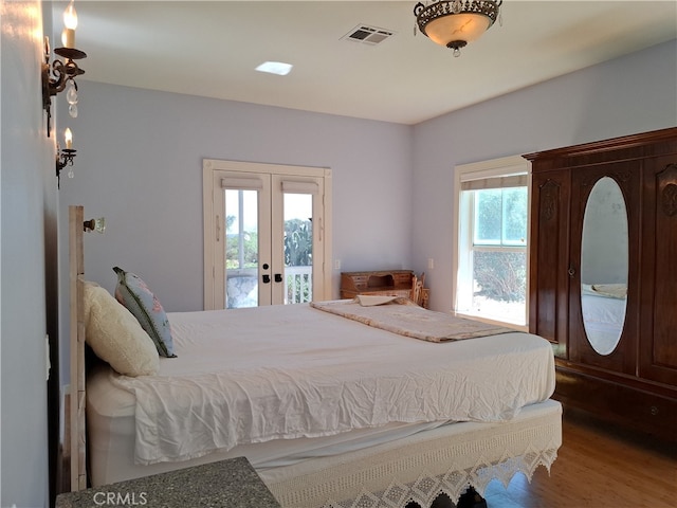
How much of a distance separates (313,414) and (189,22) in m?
2.48

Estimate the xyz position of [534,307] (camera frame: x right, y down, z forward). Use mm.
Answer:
(1537, 418, 3676)

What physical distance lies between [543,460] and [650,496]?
59cm

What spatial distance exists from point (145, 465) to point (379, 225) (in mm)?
4249

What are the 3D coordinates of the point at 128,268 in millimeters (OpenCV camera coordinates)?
(-1901, 129, 4250)

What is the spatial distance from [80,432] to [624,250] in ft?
10.5

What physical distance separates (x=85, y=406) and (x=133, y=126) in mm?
3214

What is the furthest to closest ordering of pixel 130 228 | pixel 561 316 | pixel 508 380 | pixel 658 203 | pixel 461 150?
pixel 461 150
pixel 130 228
pixel 561 316
pixel 658 203
pixel 508 380

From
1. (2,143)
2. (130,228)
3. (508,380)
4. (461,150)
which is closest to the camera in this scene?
(2,143)

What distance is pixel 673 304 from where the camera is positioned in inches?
111

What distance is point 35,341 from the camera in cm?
100

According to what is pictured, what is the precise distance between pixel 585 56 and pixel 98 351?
3.76 metres

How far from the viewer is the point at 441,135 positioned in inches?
208

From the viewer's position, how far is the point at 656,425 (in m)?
2.87

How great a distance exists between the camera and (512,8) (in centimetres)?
274

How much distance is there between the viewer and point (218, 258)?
4.66 m

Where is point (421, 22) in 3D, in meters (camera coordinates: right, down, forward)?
(0.43, -1.19, 2.41)

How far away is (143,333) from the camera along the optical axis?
192cm

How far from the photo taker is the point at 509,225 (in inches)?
182

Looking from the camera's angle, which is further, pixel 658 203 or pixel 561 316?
pixel 561 316

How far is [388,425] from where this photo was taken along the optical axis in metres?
2.07

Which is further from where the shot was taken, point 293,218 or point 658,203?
point 293,218

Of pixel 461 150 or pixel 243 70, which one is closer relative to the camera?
pixel 243 70
